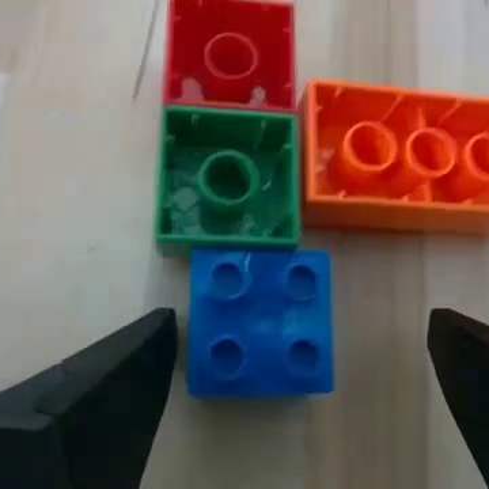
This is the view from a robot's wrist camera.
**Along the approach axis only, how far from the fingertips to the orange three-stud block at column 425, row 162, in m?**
0.018 m.

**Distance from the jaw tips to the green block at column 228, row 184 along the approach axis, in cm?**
0.6 cm.

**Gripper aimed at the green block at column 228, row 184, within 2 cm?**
No.

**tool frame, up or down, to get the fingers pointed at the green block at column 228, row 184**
Up.

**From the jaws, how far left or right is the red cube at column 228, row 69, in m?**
Left by 0.019 m.

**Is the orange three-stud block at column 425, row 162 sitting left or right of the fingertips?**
Right.

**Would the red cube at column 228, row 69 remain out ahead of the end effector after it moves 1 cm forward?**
Yes.

